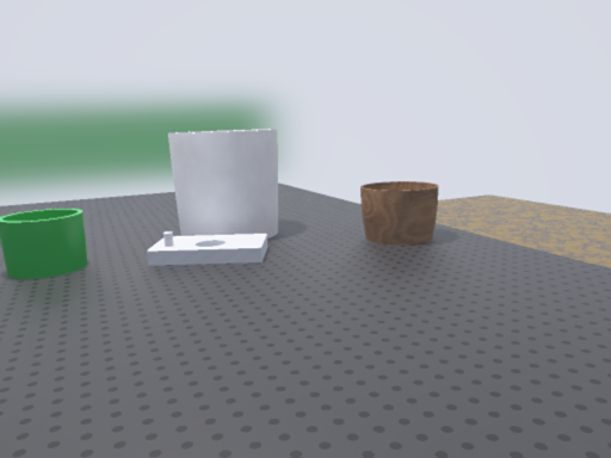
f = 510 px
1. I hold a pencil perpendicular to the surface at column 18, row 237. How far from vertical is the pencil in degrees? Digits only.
89
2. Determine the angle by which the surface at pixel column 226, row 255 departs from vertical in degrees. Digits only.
0
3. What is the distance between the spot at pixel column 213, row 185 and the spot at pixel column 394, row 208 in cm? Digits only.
17
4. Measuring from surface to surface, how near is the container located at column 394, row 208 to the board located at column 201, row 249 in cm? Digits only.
9
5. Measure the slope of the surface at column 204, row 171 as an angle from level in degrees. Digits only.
88
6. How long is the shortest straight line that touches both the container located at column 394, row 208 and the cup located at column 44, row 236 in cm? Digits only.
24
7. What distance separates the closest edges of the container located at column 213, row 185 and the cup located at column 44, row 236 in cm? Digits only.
9
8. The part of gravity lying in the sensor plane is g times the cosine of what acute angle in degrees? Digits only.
12
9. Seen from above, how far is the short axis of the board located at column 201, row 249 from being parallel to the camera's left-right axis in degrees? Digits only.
89
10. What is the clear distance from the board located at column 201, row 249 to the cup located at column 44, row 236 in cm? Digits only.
5
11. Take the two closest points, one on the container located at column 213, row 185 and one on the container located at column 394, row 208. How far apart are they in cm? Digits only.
9
